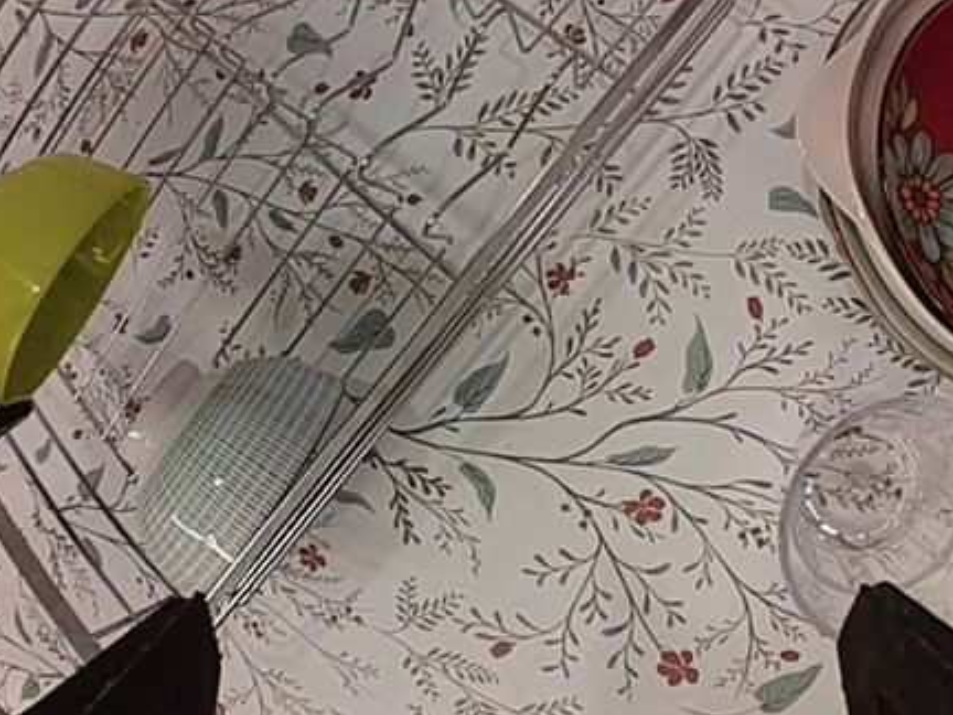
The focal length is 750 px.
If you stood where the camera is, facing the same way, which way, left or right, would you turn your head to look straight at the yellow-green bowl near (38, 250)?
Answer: Left.
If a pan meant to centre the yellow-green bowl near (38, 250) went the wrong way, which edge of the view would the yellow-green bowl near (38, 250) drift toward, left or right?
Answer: Left.
